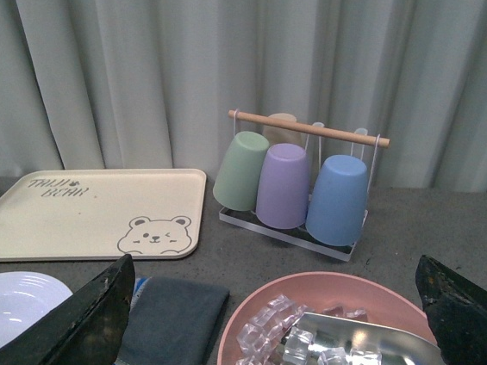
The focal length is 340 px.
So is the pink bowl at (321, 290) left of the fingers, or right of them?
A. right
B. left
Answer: A
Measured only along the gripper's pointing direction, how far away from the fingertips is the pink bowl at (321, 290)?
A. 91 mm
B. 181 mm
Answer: B
